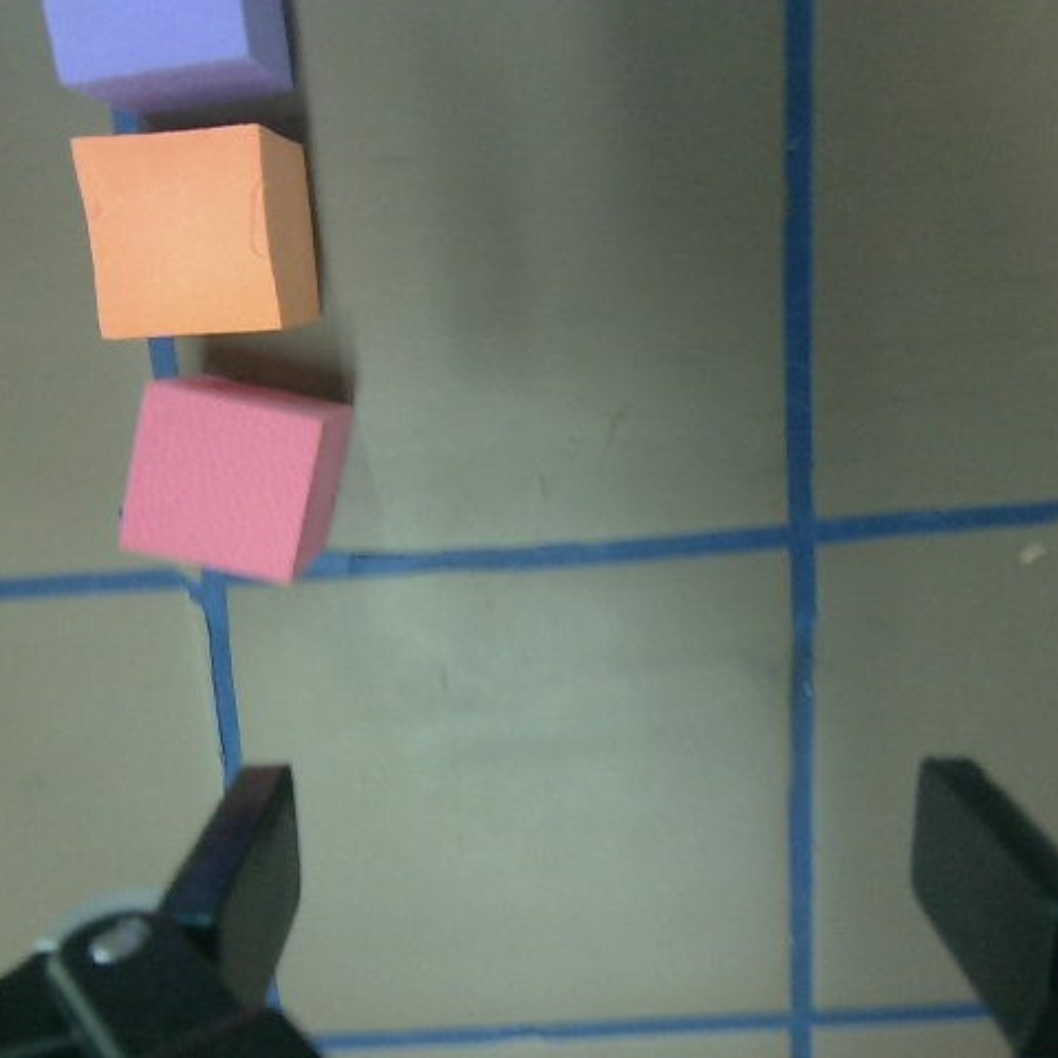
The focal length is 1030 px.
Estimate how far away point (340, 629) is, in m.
0.417
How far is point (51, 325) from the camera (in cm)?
38.5
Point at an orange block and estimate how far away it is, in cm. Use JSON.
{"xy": [197, 214], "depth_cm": 31.9}
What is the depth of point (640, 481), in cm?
39.8
